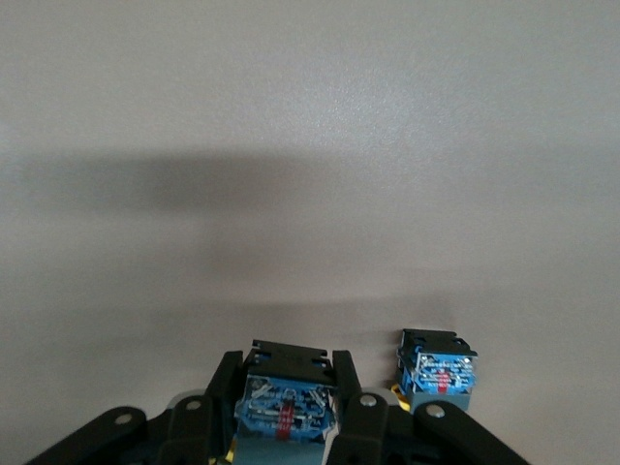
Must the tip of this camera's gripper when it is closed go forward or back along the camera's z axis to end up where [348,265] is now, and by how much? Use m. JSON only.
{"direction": "forward", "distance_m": 0.041}

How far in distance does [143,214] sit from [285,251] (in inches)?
2.98

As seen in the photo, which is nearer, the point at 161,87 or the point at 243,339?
the point at 161,87

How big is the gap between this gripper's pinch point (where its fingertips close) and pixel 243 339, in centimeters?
5.5

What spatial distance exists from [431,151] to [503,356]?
0.131 metres

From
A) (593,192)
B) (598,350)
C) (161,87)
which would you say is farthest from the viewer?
(598,350)

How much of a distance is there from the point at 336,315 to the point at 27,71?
0.641 feet

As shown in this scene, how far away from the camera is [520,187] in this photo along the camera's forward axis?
0.201 metres

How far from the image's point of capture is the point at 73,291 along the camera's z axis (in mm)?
200

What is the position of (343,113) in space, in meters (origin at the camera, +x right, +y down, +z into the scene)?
(0.016, -0.060, 0.187)

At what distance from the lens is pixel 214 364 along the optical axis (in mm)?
213

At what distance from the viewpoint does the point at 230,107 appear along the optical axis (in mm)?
184

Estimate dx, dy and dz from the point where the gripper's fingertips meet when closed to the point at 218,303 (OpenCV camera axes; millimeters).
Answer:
(-41, -22, 42)

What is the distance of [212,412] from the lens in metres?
0.113

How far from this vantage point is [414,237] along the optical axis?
0.668 ft

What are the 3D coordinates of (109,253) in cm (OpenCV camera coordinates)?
(-10.7, 1.0, 19.7)

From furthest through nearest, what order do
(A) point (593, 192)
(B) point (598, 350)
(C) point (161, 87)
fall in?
1. (B) point (598, 350)
2. (A) point (593, 192)
3. (C) point (161, 87)

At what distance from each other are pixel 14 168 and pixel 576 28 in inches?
11.34

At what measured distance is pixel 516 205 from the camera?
0.665 feet

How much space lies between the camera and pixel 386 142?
192 millimetres

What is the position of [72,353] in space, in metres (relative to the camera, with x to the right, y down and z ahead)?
(-0.134, 0.066, 0.207)

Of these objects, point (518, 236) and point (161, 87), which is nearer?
point (161, 87)

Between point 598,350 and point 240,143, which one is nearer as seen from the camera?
point 240,143

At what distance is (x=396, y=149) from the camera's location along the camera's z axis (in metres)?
0.193

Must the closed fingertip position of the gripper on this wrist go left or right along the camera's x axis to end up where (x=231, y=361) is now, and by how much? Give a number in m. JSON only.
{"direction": "left", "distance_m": 0.021}

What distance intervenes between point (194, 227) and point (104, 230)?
4.7 centimetres

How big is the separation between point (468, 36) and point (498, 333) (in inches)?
6.44
